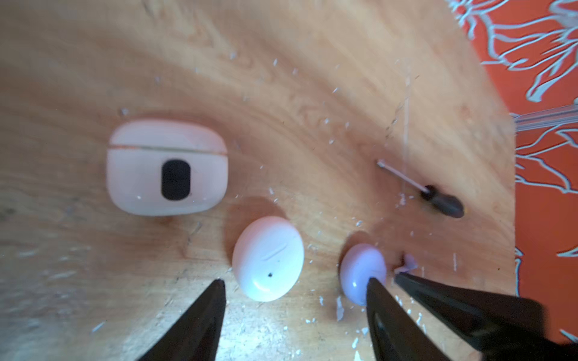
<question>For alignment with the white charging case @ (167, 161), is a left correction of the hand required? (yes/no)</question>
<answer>yes</answer>
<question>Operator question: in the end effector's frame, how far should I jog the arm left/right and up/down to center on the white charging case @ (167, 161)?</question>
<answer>Go 0.059 m to the left and 0.050 m up.</answer>
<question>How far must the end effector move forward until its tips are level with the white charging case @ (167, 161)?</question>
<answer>0.028 m or so.</answer>
